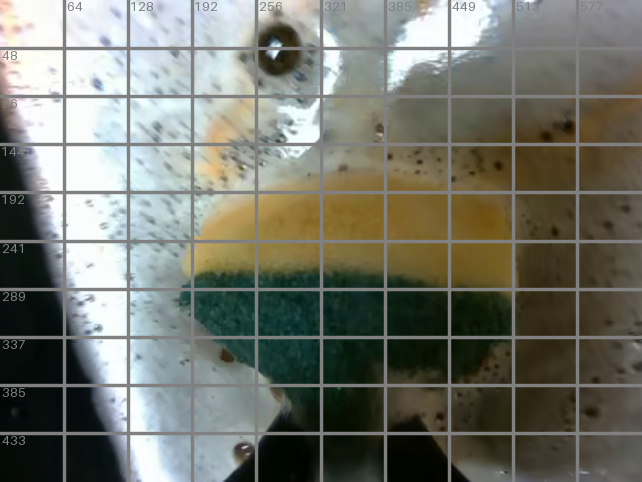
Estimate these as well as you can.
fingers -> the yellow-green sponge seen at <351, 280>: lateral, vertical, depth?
right: 0.1cm / up: 3.5cm / back: 0.9cm

